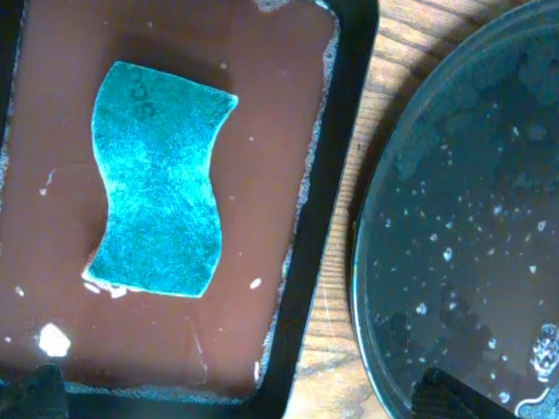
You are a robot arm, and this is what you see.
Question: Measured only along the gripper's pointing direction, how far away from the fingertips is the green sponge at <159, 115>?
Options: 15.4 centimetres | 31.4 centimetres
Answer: 15.4 centimetres

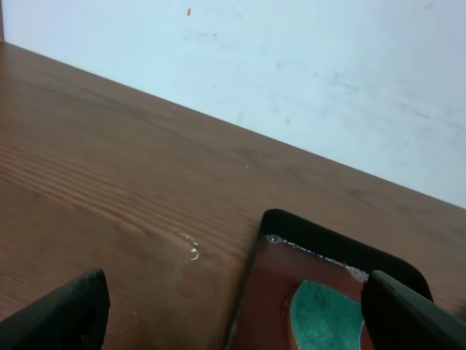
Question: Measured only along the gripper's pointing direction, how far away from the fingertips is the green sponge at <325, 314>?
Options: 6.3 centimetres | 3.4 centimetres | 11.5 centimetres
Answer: 11.5 centimetres

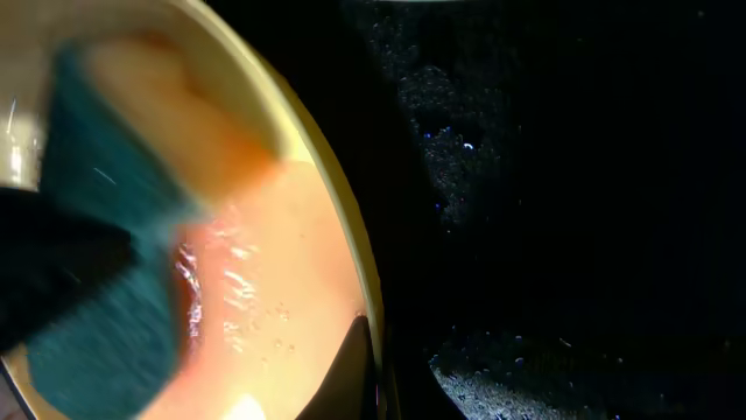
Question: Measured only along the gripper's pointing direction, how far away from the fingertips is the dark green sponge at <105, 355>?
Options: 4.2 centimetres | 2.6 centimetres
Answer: 2.6 centimetres

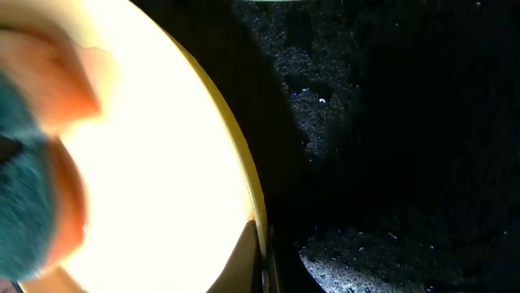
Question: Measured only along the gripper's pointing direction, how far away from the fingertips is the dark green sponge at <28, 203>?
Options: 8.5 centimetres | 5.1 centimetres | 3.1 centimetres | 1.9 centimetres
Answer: 3.1 centimetres

